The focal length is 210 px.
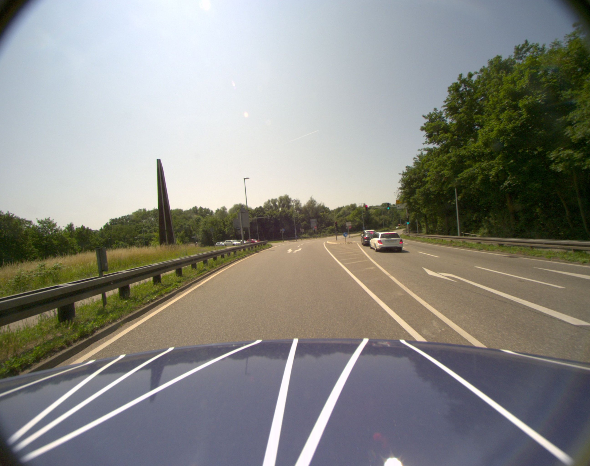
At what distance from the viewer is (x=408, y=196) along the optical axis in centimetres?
2718

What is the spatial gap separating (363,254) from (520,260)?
7.57 meters

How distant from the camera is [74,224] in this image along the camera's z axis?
2945 inches

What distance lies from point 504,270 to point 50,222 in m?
88.2

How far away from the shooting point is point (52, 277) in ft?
30.9

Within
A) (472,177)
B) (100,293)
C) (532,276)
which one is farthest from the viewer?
(472,177)

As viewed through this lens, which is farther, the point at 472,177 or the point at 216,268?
the point at 472,177

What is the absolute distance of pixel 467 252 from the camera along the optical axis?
13248 millimetres

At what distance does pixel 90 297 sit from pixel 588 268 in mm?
14441

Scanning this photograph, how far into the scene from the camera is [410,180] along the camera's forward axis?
91.5ft

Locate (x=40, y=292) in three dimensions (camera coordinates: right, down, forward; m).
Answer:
(-9.23, 2.07, 7.49)

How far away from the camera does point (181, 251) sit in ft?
66.2

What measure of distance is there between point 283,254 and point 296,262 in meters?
5.22

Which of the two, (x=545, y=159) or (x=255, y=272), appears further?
(x=545, y=159)

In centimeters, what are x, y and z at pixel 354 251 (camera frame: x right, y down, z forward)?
(460, 133, 1639)

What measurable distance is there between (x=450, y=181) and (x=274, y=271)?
1837cm

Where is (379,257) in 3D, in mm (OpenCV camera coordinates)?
(5141, 1343, 12839)

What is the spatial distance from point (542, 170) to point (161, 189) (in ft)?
110

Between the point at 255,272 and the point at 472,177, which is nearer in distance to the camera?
the point at 255,272

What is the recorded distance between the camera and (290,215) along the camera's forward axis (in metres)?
77.3

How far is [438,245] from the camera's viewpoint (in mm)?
18622

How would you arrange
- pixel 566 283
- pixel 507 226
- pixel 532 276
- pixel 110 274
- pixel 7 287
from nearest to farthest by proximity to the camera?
pixel 566 283 → pixel 532 276 → pixel 7 287 → pixel 110 274 → pixel 507 226

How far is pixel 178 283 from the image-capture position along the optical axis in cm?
696
